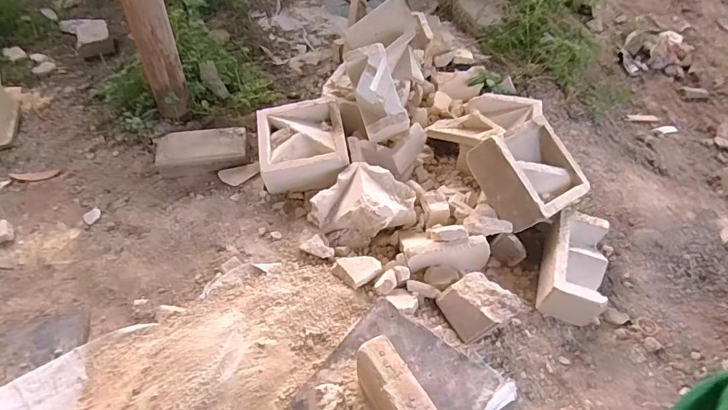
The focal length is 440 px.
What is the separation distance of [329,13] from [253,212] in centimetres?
88.4

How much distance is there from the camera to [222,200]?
101.4 cm

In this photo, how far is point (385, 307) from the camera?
2.577 ft

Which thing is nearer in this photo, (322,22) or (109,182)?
(109,182)

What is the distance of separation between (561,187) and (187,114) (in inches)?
36.30

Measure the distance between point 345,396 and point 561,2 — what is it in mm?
1630

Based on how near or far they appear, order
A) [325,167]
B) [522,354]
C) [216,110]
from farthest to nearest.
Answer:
[216,110]
[325,167]
[522,354]

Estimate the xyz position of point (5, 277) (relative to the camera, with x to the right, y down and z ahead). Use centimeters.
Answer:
(-71.7, 14.5, 87.9)

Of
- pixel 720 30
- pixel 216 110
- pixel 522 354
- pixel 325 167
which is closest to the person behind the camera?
pixel 522 354

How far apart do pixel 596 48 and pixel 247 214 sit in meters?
1.48

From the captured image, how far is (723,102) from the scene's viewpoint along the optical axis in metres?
1.64

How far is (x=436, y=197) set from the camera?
971mm

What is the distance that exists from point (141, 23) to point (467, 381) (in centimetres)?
97.9

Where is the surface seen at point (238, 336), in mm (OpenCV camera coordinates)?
(-209, 220, 736)

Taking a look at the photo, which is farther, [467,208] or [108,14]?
[108,14]

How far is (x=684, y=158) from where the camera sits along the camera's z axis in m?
1.41

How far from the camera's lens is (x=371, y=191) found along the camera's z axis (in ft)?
3.09

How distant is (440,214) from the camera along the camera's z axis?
94.7cm

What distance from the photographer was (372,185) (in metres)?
0.95

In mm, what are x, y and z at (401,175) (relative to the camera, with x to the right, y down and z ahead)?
(91, -71, 1066)

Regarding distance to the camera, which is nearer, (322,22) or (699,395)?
(699,395)

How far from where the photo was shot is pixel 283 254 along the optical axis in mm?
914

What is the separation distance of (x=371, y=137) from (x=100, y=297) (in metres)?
0.64
